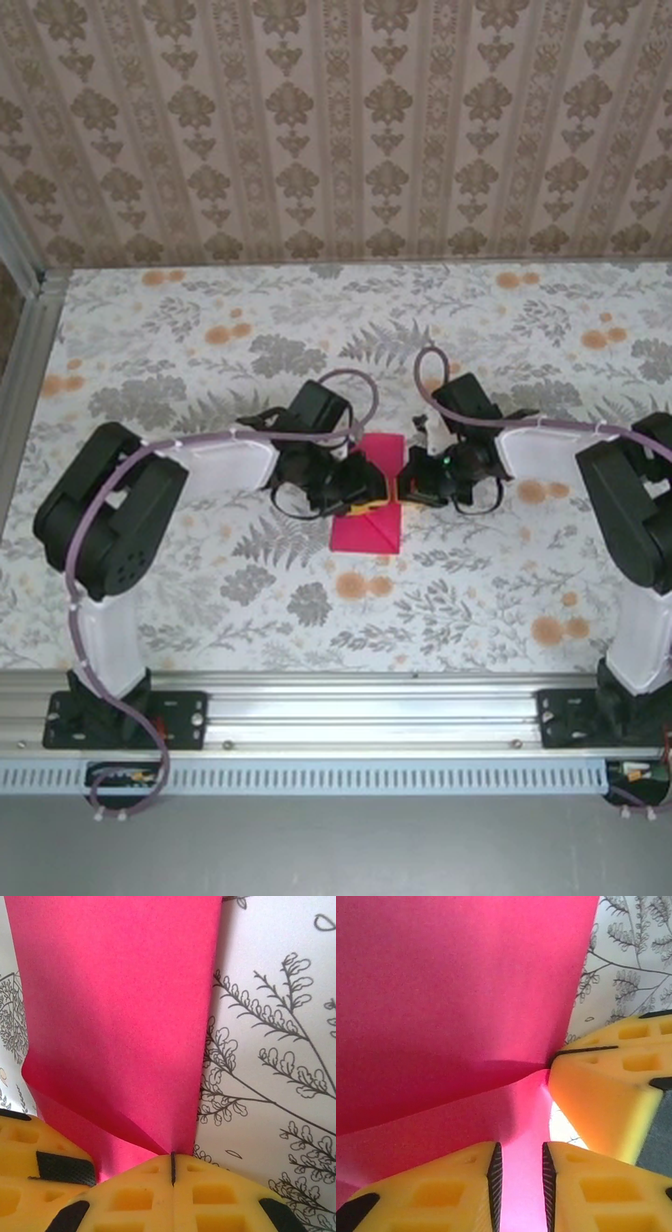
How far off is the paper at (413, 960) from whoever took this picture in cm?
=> 6.7cm.
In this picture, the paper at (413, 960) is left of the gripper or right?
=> Left.
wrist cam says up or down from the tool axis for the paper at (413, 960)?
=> Up.
